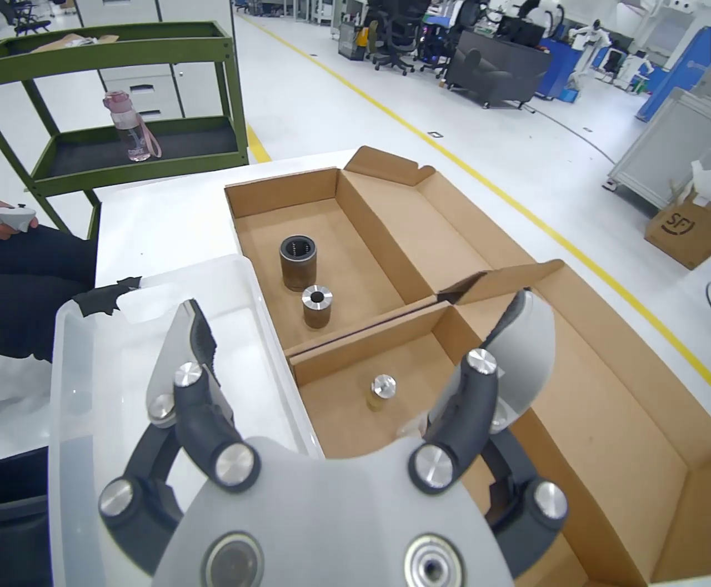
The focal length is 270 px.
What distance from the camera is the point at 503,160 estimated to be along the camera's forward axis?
2.129 m

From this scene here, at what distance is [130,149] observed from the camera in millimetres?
863

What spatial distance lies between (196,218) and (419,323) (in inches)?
17.03

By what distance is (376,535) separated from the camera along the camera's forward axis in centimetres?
4.7

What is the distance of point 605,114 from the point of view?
357.4cm

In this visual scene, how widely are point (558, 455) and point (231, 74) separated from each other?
105.7 centimetres

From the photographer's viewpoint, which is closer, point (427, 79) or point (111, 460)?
point (111, 460)

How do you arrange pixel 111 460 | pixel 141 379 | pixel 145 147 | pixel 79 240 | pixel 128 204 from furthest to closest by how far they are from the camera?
1. pixel 145 147
2. pixel 79 240
3. pixel 128 204
4. pixel 141 379
5. pixel 111 460

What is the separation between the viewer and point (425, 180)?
0.603 meters

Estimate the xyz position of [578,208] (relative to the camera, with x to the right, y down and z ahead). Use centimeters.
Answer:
(166.9, -50.4, 181.5)

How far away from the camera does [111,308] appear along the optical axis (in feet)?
0.921

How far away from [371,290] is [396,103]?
2.916 meters

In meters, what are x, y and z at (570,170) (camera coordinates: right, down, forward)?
(1.945, -0.935, 2.182)

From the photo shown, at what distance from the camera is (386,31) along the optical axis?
10.940ft

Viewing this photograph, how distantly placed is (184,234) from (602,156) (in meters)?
3.739

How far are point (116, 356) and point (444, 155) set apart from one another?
2.284m

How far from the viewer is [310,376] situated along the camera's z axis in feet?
1.016

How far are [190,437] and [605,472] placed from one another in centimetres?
37.7

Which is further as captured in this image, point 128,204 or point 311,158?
point 311,158

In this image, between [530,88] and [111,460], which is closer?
[111,460]

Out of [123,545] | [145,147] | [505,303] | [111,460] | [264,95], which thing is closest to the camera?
[123,545]

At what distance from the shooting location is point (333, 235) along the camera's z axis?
48.3 cm

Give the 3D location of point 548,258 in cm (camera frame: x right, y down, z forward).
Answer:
(112.9, -11.6, 143.7)
